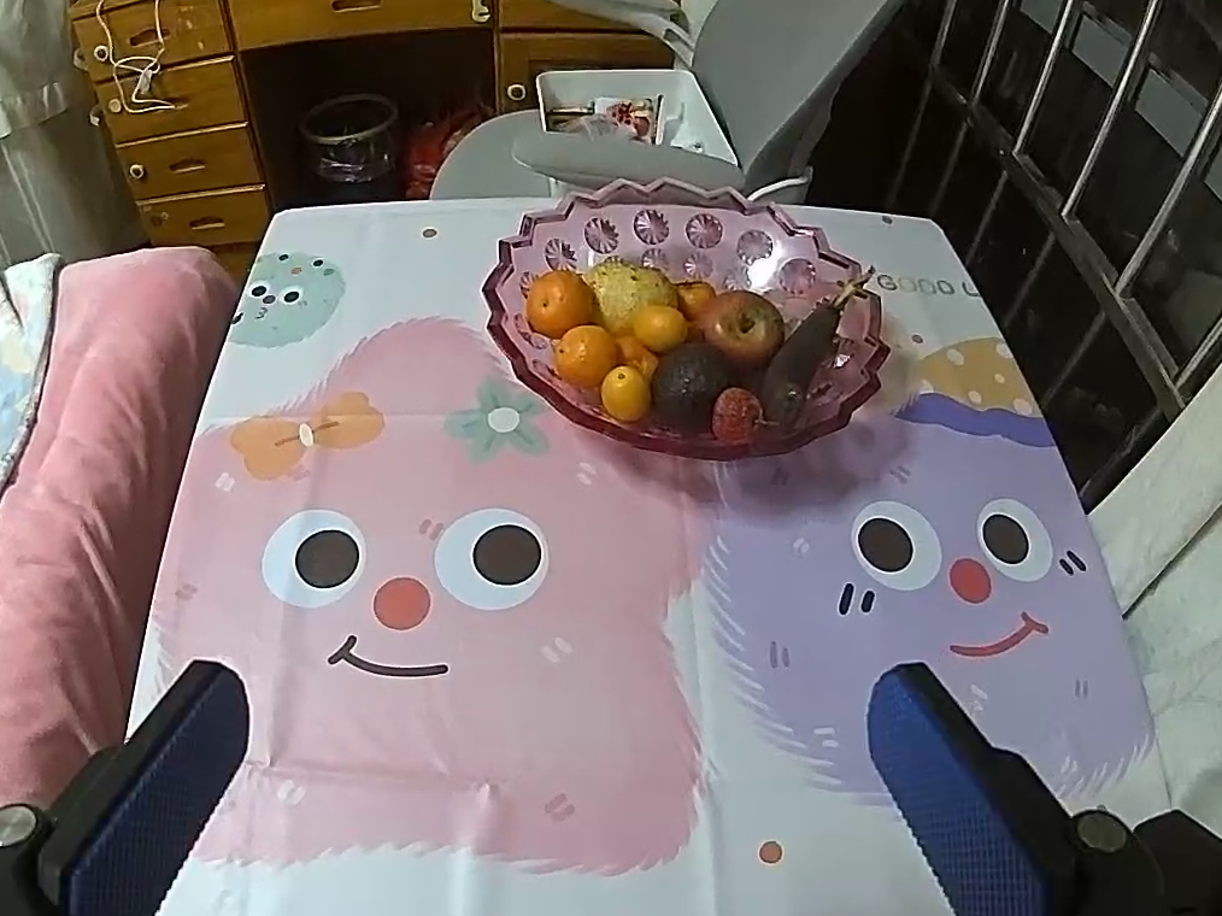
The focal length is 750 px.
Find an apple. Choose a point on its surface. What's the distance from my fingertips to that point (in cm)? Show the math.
Where the fingertips would meet: pixel (549, 654), depth ≈ 13.1 cm
Apple: pixel (738, 318), depth ≈ 48.7 cm
Forward = object depth - fingertip depth = 48.7 - 13.1 = 35.6 cm
Right of the fingertips ≈ 12.7 cm
Down from the fingertips ≈ -13.1 cm
Straight-line distance = √(forward² + right² + down²) = √(35.6² + 12.7² + (-13.1)²) = 40.0 cm
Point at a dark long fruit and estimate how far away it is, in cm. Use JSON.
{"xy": [798, 346], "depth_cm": 47.5}
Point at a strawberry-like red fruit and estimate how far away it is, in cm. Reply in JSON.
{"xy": [738, 411], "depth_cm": 41.6}
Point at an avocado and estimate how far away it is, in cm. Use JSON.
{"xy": [691, 374], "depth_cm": 43.6}
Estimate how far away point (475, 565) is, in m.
0.444
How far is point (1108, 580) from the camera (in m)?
0.429
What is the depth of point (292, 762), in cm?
37.0
